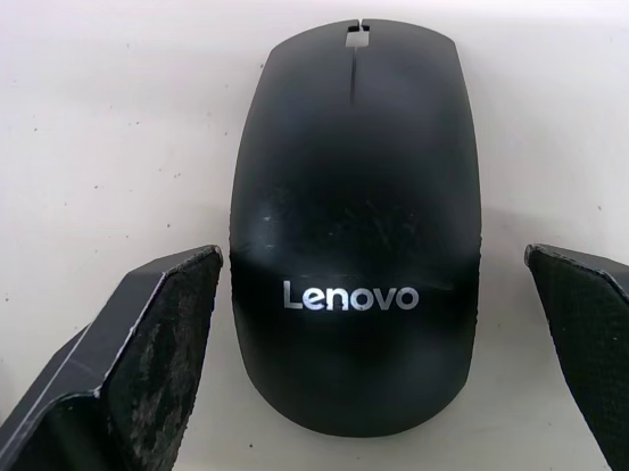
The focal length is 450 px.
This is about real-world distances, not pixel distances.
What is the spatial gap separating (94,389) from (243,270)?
0.136 feet

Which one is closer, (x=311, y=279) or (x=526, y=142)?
(x=311, y=279)

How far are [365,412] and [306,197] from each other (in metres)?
0.044

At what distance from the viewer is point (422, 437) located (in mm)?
93

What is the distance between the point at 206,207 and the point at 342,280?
0.168 feet

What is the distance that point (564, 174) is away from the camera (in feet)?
0.367

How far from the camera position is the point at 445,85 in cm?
10.5

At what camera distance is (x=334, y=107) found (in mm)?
100

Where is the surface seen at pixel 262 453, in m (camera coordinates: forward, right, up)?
(0.093, -0.011, -0.045)

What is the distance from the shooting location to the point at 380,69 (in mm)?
105

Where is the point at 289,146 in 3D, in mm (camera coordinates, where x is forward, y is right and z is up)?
(99, -5, 20)

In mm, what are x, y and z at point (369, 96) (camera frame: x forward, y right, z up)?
(101, 12, 32)

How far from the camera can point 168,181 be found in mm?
124

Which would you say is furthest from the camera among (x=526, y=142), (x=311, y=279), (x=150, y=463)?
(x=526, y=142)

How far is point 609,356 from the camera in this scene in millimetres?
69

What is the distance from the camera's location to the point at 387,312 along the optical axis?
0.084m

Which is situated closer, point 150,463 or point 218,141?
point 150,463

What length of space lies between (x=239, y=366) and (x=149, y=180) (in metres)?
0.058

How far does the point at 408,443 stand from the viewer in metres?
0.093

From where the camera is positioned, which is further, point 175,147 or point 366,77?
point 175,147

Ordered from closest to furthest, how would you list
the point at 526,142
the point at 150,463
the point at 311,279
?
the point at 150,463 → the point at 311,279 → the point at 526,142

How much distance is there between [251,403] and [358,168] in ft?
0.184

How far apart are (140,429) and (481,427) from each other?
6.6 cm
